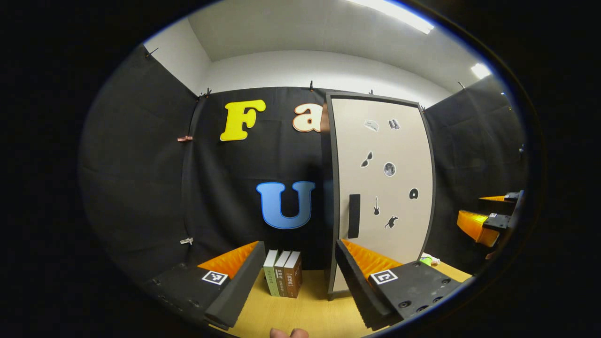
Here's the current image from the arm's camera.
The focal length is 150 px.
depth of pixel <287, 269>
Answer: 447 millimeters
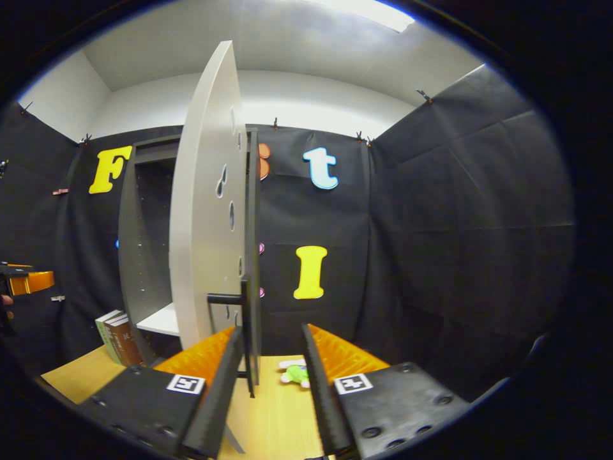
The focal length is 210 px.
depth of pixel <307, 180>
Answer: 1046 millimeters
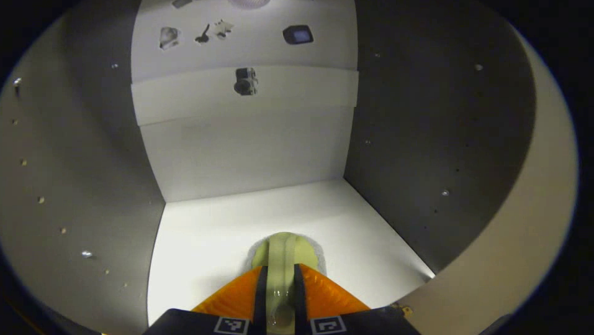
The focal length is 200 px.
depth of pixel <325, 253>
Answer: 229 millimeters
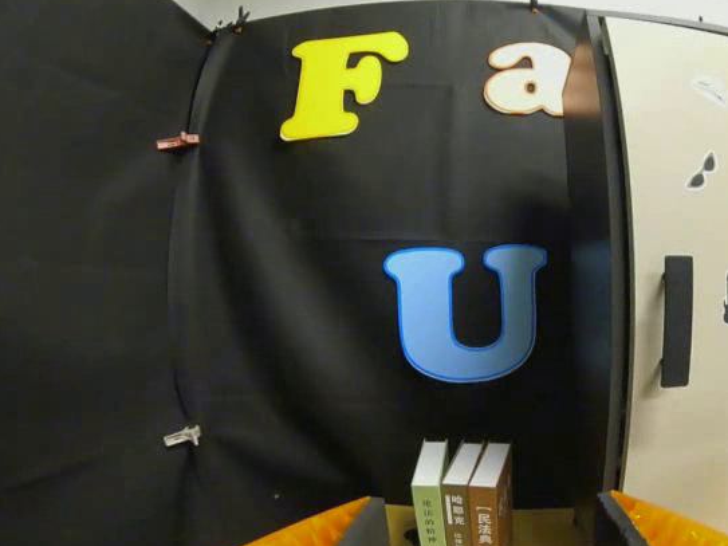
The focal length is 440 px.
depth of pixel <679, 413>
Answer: 352 millimeters
